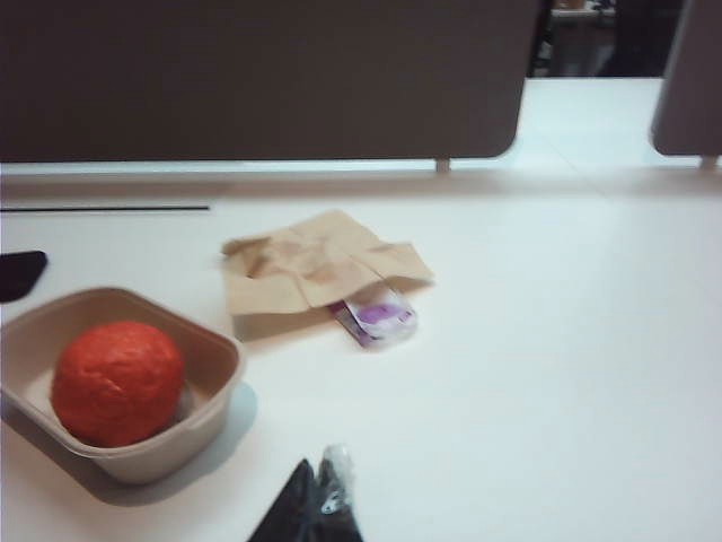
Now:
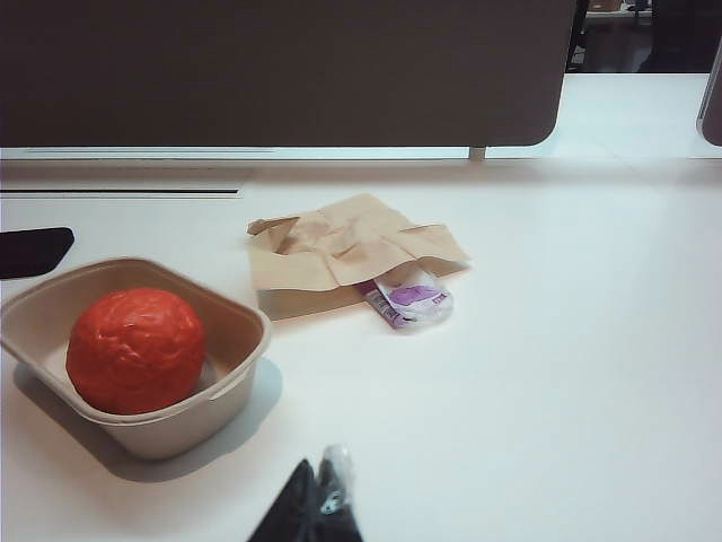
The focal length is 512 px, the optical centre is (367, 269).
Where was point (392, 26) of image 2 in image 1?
[357, 46]
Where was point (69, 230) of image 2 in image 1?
[42, 254]
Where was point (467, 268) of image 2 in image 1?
[431, 284]
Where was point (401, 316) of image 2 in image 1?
[368, 335]
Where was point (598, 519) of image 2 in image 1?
[544, 524]
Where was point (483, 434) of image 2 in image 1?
[444, 447]
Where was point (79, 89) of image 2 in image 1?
[48, 107]
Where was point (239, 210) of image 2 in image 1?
[213, 227]
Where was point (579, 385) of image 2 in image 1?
[531, 397]
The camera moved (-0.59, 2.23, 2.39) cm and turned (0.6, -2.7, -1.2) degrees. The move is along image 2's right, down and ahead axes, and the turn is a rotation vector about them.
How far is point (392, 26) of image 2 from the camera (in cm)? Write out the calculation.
In image 1: (357, 46)
Lens distortion: small
Without the rotation = (357, 46) rotated by (-0.6, 2.7, 1.2) degrees = (386, 52)
Shift in y = 52 - 26 = 26 px
Pixels from centre = 52 - 269 = -217 px
Depth = (focal length * move down - pixels from centre * move ahead) / shift = (512 * 2.23 - (-217) * 2.39) / 26 = (1141.76 - (-518.63)) / 26 = 1660.39 / 26 = 63.9 cm
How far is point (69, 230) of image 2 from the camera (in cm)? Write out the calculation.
In image 1: (42, 254)
Lens distortion: small
Without the rotation = (42, 254) rotated by (-0.6, 2.7, 1.2) degrees = (75, 253)
Shift in y = 253 - 230 = 23 px
Pixels from centre = 253 - 269 = -16 px
Depth = (focal length * move down - pixels from centre * move ahead) / shift = (512 * 2.23 - (-16) * 2.39) / 23 = (1141.76 - (-38.24)) / 23 = 1180 / 23 = 51.3 cm
